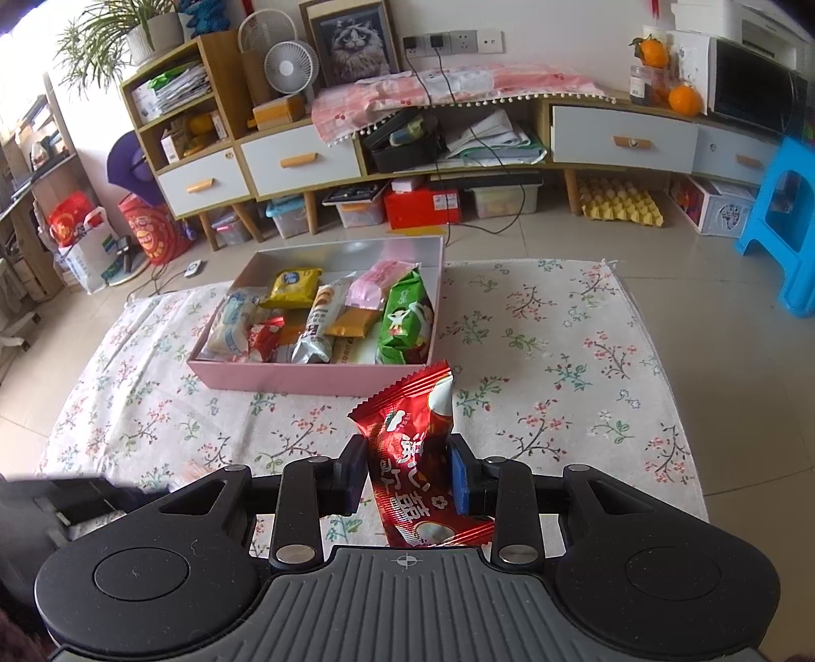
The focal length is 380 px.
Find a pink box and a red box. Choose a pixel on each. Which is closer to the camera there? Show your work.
Pink box: at (305, 377), depth ≈ 31.6 cm
Red box: at (422, 205), depth ≈ 105.0 cm
Depths: 31.6 < 105.0
Closer: pink box
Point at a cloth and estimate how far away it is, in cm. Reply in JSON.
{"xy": [560, 367], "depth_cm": 31.4}
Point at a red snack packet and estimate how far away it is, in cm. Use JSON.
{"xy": [415, 448], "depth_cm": 11.5}
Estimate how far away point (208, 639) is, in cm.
3.5
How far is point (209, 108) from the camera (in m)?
0.965
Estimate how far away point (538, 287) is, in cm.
38.8
